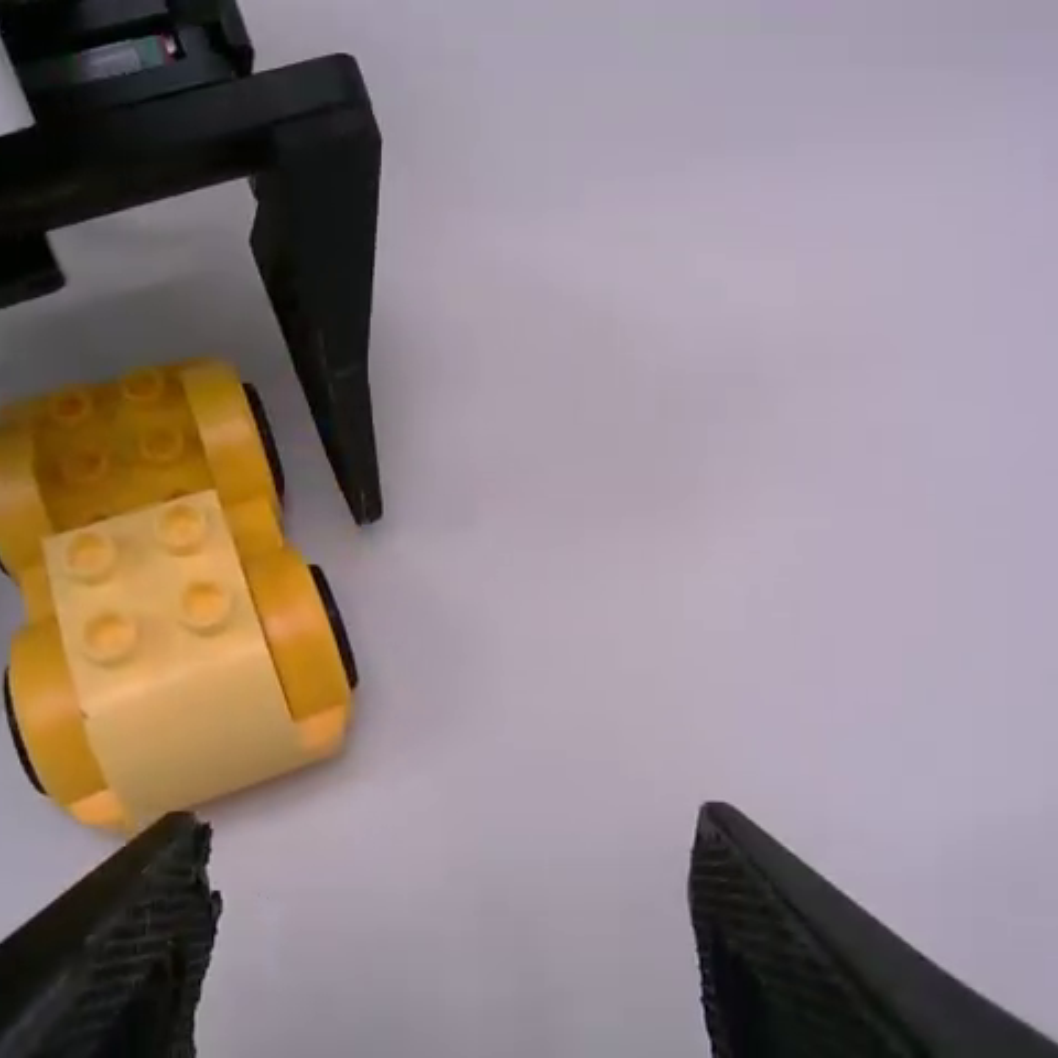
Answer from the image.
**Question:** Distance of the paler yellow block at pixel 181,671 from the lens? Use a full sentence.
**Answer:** Looking through the camera, the paler yellow block at pixel 181,671 is about 14.7 centimeters away.

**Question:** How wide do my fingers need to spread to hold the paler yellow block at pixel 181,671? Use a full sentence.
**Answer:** The breadth of the paler yellow block at pixel 181,671 is about 5.1 centimeters.

